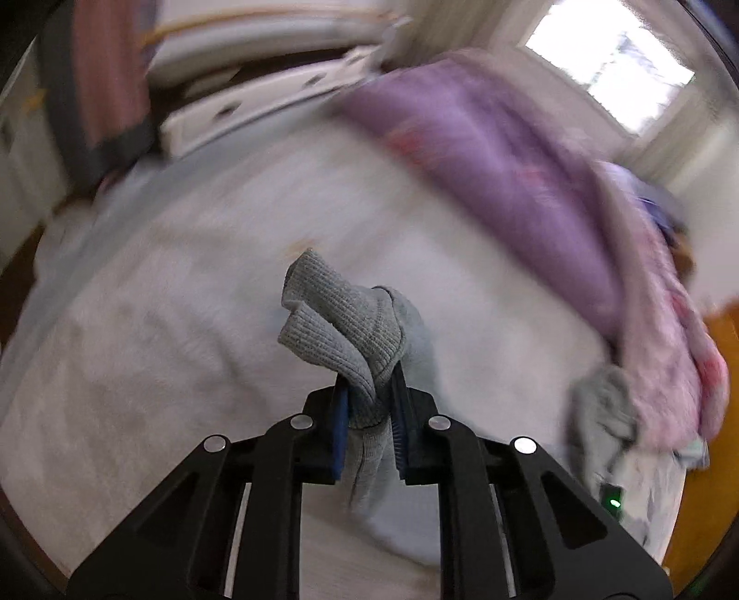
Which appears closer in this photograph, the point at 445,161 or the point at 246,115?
the point at 445,161

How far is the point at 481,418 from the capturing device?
1.130 feet

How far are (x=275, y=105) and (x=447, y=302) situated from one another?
136.1cm

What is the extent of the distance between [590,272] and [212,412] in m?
0.700

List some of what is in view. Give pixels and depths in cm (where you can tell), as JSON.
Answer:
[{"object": "purple quilt", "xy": [531, 185], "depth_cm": 51.0}, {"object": "window", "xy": [614, 65]}, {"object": "bed", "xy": [139, 346], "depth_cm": 23.0}, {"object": "ribbed sleeve cuff", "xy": [342, 323], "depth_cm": 11.9}]

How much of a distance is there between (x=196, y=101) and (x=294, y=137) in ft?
2.436

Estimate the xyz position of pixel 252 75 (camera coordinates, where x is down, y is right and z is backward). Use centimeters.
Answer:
(-98.2, -51.7, -88.3)

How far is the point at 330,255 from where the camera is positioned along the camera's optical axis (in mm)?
369

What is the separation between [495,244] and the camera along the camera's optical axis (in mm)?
509

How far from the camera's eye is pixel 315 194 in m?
0.408

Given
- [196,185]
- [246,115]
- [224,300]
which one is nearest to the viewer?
[224,300]

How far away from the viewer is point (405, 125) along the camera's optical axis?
472 mm

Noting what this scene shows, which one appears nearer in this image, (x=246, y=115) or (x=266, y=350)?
(x=266, y=350)

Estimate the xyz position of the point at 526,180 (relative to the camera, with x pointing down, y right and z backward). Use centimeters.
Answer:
(-25.4, 33.8, -51.0)

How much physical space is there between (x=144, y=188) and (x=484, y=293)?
1.869ft

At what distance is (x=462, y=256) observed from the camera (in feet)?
1.510

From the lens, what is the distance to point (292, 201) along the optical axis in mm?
387

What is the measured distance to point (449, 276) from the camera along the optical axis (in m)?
0.431
